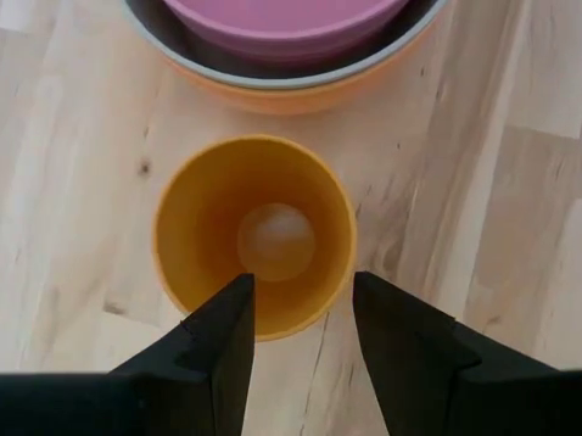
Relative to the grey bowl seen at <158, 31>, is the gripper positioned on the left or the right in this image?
Right
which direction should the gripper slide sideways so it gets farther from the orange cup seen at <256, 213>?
Right
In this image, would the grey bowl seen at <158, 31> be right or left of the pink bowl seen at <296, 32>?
Left
